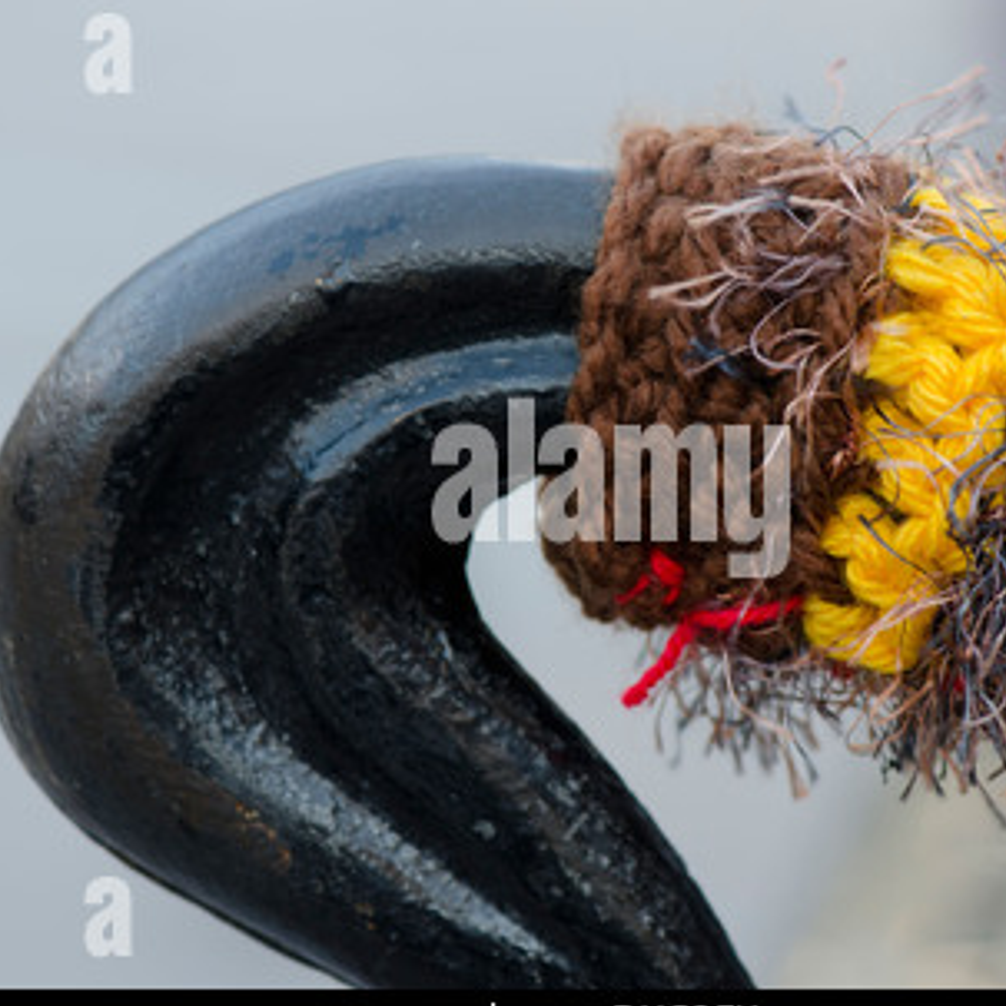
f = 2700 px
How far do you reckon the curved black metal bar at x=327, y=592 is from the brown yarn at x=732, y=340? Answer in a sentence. Going straight from the curved black metal bar at x=327, y=592 to the brown yarn at x=732, y=340 covers 6.1 centimeters.
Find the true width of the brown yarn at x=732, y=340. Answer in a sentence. To grasp the brown yarn at x=732, y=340, the gripper must open about 3.2 centimeters.
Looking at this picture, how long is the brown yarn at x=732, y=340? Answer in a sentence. The maximum extent of the brown yarn at x=732, y=340 is roughly 6.0 centimeters.
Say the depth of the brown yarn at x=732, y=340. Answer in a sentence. The camera is separated from the brown yarn at x=732, y=340 by 32.6 centimeters.
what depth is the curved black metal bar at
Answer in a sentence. The distance between the lens and the curved black metal bar is 34.1 centimeters.
